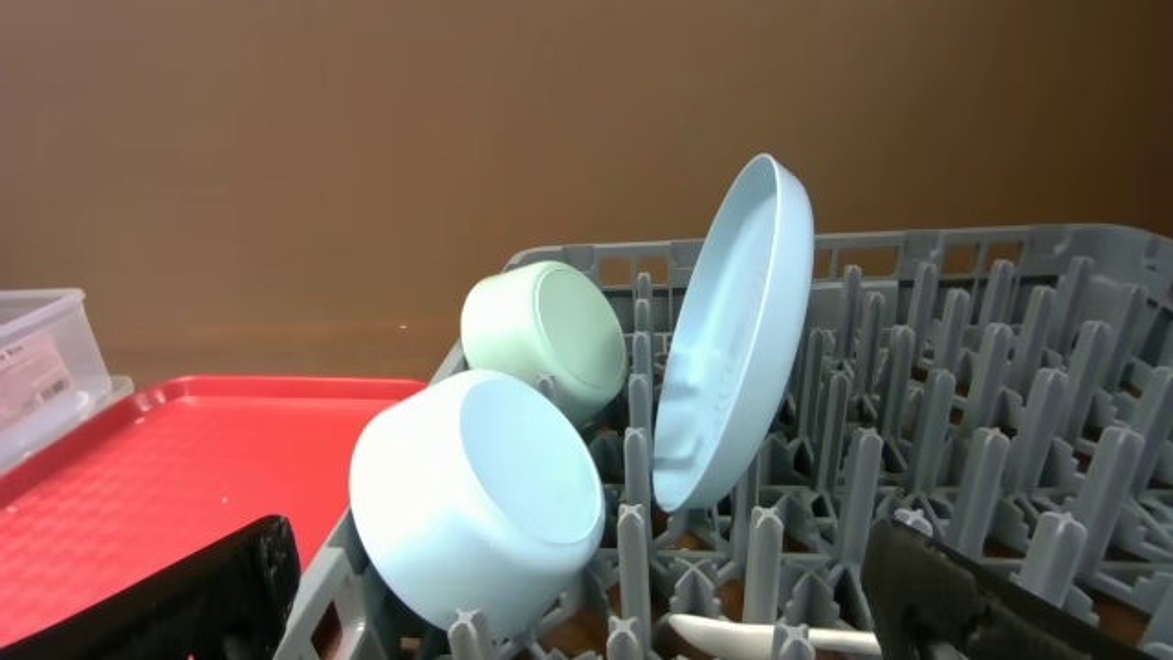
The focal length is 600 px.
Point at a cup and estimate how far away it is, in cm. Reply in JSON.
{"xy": [479, 510], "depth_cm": 22.1}
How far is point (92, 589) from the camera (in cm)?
34.0
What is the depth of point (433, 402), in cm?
25.5
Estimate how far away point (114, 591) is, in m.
0.337
